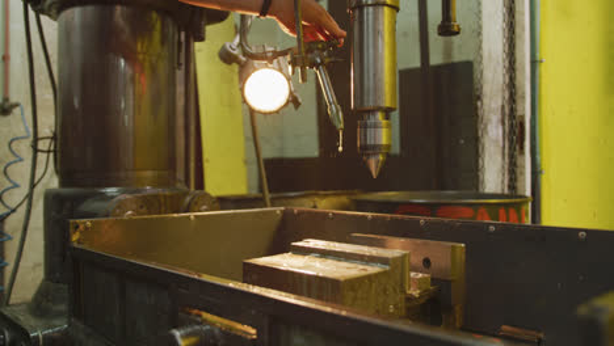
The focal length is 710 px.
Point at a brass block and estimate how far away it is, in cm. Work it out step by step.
Position in the image: (336, 275)
Edges: (243, 264), (407, 283)
Size in the image = √((407 − 243)² + (283 − 264)²) = 165 px
True size ≈ 28.0 cm
Depth = focal length × true size / size in the image = 710 × 28.0 / 165 = 120.5 cm
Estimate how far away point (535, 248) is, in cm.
140.6
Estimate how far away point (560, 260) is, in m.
1.377
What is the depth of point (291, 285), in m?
1.185
